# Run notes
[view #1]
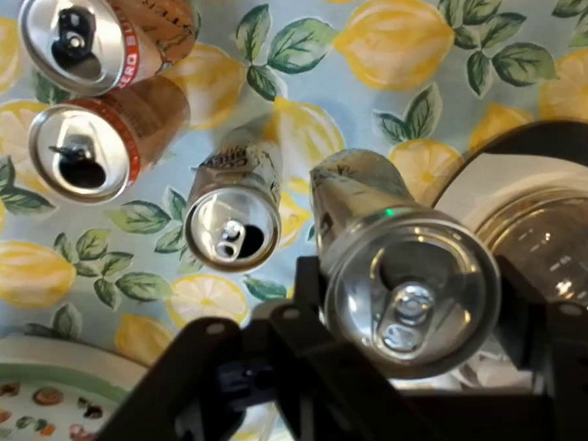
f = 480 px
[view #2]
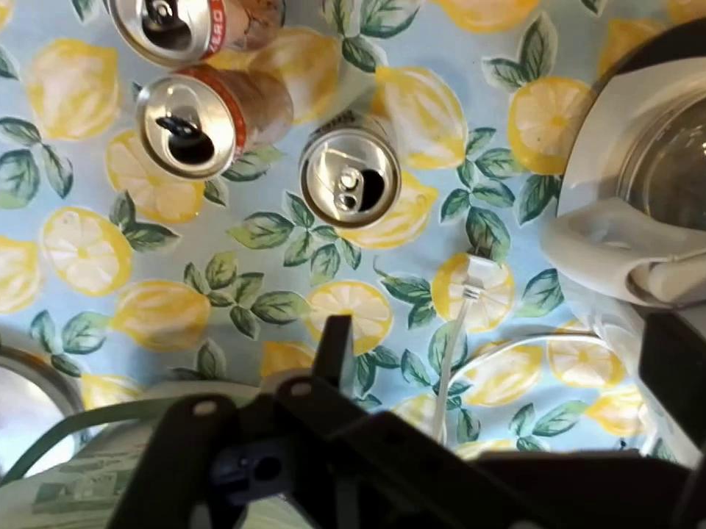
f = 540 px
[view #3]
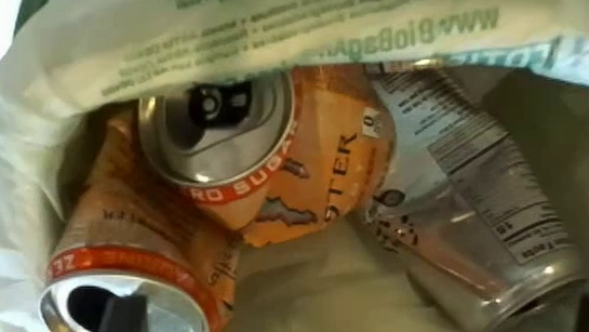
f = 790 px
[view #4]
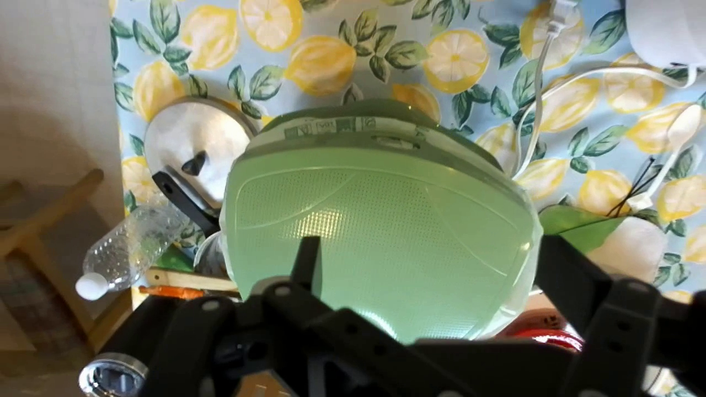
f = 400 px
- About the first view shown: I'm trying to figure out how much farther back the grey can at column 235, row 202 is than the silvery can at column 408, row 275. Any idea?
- 13.2 centimeters.
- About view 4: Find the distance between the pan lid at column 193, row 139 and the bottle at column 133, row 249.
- 15.8 centimeters.
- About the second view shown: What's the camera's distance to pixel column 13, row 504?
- 34.2 centimeters.
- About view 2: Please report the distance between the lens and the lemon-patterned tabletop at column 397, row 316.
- 48.6 centimeters.
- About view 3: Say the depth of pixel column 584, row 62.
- 22.0 centimeters.
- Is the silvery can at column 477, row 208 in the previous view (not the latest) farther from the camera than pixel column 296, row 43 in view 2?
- No.
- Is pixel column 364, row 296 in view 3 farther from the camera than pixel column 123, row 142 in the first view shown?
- Yes.
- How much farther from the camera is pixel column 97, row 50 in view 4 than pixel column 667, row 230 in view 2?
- 93.0 centimeters.
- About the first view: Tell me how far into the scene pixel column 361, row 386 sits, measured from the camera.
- 8.8 centimeters.
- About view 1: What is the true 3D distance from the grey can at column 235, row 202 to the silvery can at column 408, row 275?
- 15.0 centimeters.
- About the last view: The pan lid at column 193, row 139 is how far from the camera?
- 53.4 centimeters.
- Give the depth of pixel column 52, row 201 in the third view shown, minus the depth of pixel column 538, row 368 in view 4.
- 14.2 centimeters.
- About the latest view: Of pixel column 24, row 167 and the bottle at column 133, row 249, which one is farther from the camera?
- Pixel column 24, row 167.
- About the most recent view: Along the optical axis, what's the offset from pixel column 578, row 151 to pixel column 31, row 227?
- 56.7 centimeters.
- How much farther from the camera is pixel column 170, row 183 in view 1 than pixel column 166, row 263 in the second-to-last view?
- 20.3 centimeters.
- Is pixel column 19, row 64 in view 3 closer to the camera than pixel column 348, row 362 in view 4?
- No.
